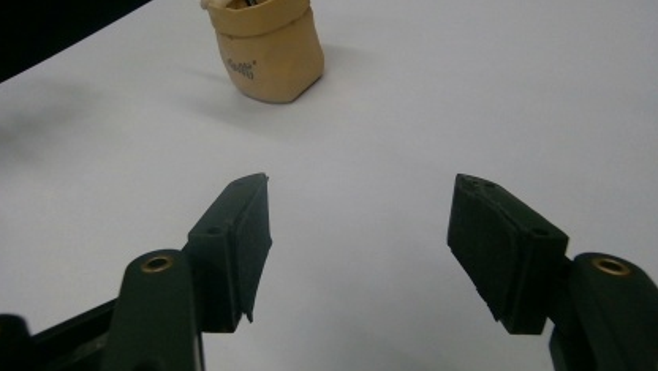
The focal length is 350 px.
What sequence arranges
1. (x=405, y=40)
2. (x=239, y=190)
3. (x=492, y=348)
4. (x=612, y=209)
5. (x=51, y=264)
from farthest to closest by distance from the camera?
(x=405, y=40) > (x=51, y=264) > (x=612, y=209) > (x=492, y=348) > (x=239, y=190)

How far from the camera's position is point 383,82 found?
269 millimetres

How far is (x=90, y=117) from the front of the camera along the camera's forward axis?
1.089ft

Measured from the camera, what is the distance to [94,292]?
0.192m

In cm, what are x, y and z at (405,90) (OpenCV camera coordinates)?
(5.8, -7.1, 25.7)

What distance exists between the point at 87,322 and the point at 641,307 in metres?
0.095

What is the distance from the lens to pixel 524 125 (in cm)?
20.8

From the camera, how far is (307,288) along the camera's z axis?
0.166 meters

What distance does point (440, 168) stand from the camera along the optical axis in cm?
19.9

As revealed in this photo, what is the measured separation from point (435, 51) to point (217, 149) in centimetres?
19.4

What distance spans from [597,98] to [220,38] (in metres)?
0.258

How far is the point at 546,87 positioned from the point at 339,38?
190 mm

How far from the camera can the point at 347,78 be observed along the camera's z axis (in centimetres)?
28.4

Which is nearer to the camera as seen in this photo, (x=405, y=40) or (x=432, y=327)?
(x=432, y=327)

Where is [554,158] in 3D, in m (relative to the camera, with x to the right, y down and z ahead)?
(0.123, -0.015, 0.186)

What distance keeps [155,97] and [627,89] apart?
37.4cm

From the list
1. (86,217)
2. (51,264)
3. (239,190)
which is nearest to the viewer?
(239,190)

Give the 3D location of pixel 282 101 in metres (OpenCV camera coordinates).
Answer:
(-0.037, -0.066, 0.273)

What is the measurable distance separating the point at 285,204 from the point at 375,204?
0.054m

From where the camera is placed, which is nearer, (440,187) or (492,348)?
(492,348)

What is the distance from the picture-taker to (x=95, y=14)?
623 mm

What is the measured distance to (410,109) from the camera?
24.1 centimetres

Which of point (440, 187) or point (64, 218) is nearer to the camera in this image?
point (440, 187)
